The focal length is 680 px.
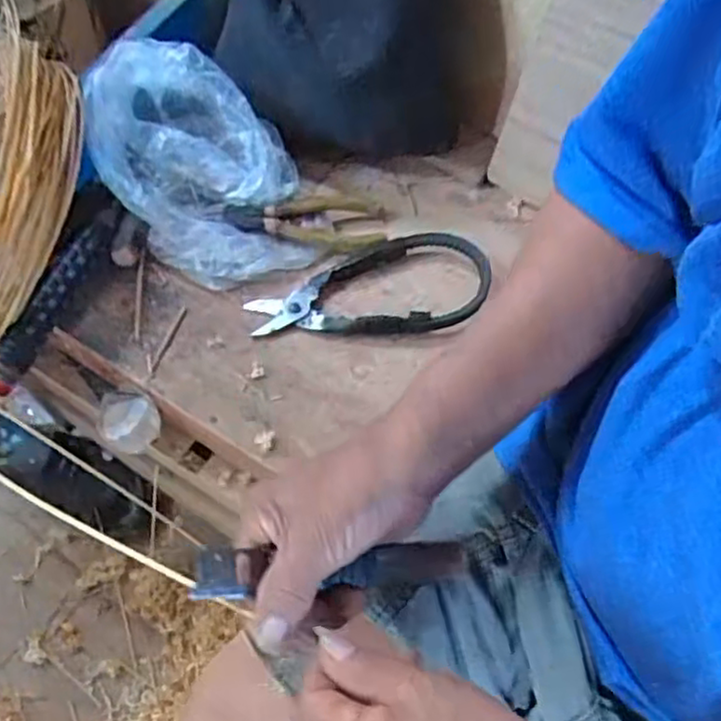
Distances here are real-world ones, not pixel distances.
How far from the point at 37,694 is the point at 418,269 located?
2.074ft

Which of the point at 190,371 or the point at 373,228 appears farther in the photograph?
the point at 373,228

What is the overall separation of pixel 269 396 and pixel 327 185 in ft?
0.76

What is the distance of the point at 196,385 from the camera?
601 mm

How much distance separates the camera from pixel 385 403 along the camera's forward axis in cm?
60.4

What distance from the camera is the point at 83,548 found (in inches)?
31.40

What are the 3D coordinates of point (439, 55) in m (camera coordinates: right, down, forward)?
(0.071, -0.267, 0.691)

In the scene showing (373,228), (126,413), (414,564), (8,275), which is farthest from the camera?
(373,228)

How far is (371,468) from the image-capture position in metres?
0.32

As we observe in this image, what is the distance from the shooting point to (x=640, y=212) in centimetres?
35.3

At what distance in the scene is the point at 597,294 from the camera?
0.36 m

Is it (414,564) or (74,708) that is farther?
(74,708)

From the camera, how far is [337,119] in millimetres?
694

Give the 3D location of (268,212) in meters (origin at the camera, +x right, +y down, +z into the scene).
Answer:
(-0.084, -0.127, 0.658)

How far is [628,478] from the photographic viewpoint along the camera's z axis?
337mm

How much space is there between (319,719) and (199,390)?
372 millimetres

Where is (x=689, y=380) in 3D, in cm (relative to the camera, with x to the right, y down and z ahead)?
(15.4, 1.2, 32.2)

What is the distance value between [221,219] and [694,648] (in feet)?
1.70

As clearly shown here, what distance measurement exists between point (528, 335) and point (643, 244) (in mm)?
73

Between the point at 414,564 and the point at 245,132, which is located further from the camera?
the point at 245,132

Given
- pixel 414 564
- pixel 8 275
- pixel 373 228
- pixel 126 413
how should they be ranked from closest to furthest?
pixel 414 564 < pixel 8 275 < pixel 126 413 < pixel 373 228

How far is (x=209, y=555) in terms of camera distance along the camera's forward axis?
1.007 feet

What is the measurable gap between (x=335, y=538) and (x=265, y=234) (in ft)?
1.33
